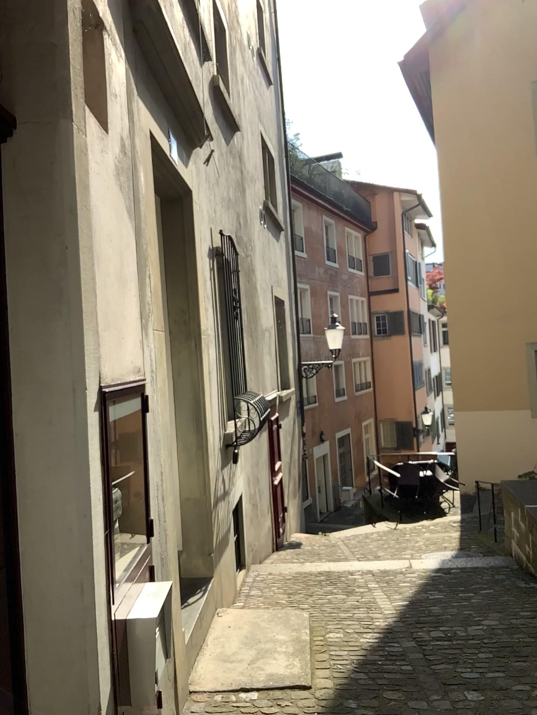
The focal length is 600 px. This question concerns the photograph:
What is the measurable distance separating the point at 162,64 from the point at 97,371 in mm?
2077

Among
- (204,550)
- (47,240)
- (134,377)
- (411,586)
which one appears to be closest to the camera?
(47,240)

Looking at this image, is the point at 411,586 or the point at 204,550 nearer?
the point at 204,550

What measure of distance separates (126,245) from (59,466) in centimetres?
95

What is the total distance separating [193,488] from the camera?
4223mm

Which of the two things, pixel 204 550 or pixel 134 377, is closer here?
pixel 134 377

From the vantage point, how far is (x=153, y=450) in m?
2.74

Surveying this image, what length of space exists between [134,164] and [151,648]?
6.22 feet

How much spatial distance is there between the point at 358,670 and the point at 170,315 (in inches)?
101

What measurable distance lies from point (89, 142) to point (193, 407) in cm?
251

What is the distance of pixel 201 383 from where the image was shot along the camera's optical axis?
14.2 ft

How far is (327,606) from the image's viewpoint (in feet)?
14.3

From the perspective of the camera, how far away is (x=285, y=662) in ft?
11.0

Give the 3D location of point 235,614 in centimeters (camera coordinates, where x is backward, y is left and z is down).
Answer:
(-408, 24, 177)

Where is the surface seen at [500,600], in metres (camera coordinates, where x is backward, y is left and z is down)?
(-4.40, -1.70, 1.80)

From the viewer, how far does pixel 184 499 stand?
4.17 meters

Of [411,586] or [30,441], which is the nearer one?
[30,441]

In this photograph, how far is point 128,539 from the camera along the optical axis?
8.34 ft

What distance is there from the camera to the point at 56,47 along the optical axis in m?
1.78

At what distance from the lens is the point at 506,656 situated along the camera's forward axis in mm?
3441

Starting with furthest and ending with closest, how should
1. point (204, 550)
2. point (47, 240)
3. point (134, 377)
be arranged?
point (204, 550) → point (134, 377) → point (47, 240)

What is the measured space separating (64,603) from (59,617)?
1.7 inches

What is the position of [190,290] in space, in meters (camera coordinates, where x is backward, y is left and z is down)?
(-4.46, 0.59, -0.48)
